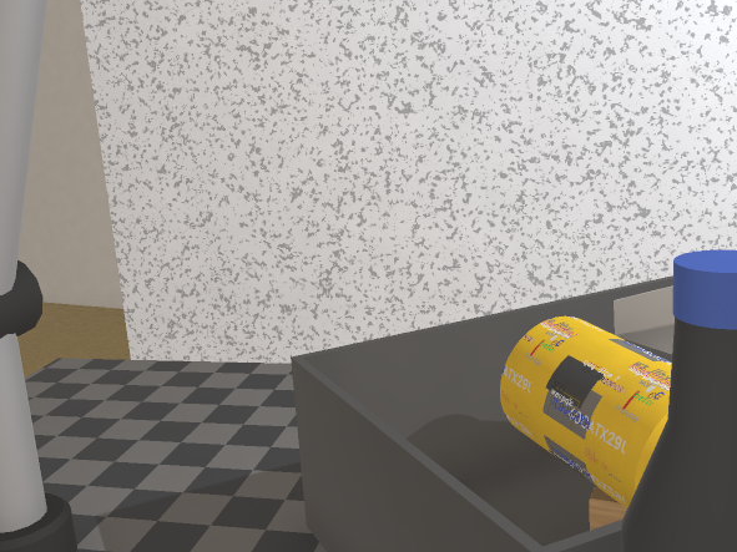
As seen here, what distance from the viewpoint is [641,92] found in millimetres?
892

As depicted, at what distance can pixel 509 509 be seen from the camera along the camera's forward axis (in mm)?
564

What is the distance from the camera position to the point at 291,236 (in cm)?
102.6

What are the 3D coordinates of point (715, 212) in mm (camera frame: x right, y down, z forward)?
(368, -68, 906)

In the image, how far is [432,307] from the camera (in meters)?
1.006

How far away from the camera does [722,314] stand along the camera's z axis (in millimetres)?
249

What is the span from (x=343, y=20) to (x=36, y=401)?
0.525m

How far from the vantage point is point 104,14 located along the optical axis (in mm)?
1009

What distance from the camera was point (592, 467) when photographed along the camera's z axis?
0.469 metres

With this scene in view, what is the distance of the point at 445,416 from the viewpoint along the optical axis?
0.589 meters

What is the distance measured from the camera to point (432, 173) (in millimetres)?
966

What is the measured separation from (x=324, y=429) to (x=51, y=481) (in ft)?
0.911

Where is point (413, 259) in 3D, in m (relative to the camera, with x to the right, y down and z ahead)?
(0.053, -0.019, 0.997)

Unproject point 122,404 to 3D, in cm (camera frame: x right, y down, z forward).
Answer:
(-23.5, 12.3, 79.7)
